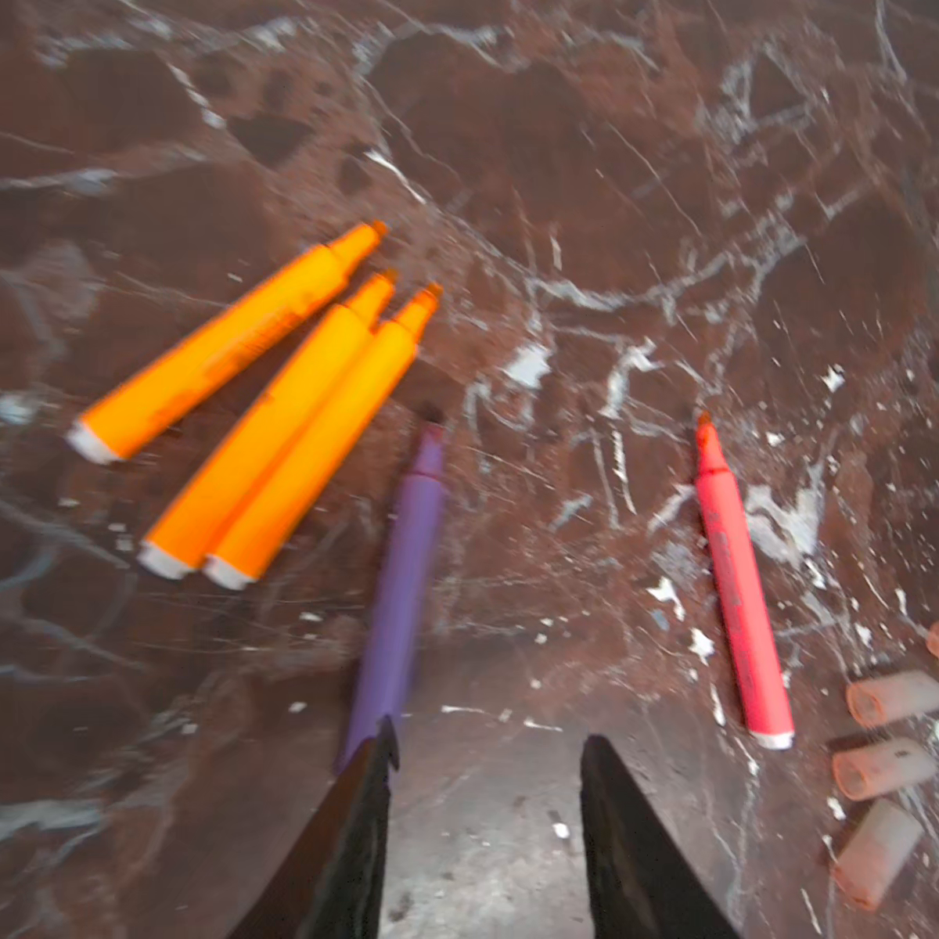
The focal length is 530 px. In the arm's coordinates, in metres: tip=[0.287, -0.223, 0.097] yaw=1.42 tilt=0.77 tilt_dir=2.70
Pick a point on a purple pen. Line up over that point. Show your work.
Purple pen: at (400, 587)
Going straight down, the gripper lands at: (410, 701)
Offset right in the picture ≈ -0.006 m
Offset up in the picture ≈ 0.034 m
Picture right, in the arm's axes = (cos(yaw), sin(yaw)) = (cos(1.42), sin(1.42)) = (0.150, 0.989)
Picture up, in the arm's axes = (-sin(yaw), cos(yaw)) = (-0.989, 0.150)
Move = offset right × picture right + offset up × picture up = -0.006 × (0.150, 0.989) + 0.034 × (-0.989, 0.150) = (-0.035, -0.001) m
Target = tip + move = (0.287, -0.223) + (-0.035, -0.001) = (0.252, -0.224) m
Distance to move = √((-0.035)² + (-0.001)²) = 0.035 m
Already lined up (within 0.02 m)? 0.035 ≥ 0.02, so no
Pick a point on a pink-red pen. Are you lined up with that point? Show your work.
Pink-red pen: at (741, 587)
Going straight down, the gripper lands at: (410, 701)
Offset right in the picture ≈ 0.126 m
Offset up in the picture ≈ 0.035 m
Picture right, in the arm's axes = (cos(yaw), sin(yaw)) = (cos(1.42), sin(1.42)) = (0.150, 0.989)
Picture up, in the arm's axes = (-sin(yaw), cos(yaw)) = (-0.989, 0.150)
Move = offset right × picture right + offset up × picture up = 0.126 × (0.150, 0.989) + 0.035 × (-0.989, 0.150) = (-0.016, 0.130) m
Target = tip + move = (0.287, -0.223) + (-0.016, 0.130) = (0.271, -0.093) m
Distance to move = √((-0.016)² + 0.130²) = 0.131 m
Lined up (within 0.02 m)? 0.131 ≥ 0.02, so no
